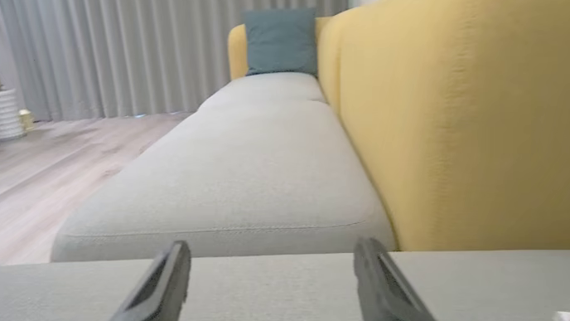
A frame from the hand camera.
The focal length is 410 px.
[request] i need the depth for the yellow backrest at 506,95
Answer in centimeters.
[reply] 48.8
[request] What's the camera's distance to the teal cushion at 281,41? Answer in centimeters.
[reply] 272.7
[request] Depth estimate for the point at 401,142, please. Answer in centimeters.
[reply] 64.4
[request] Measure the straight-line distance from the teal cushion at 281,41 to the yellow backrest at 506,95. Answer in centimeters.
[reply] 235.4
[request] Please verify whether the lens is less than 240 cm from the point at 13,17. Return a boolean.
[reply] False
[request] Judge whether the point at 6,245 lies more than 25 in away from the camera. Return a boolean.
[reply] True
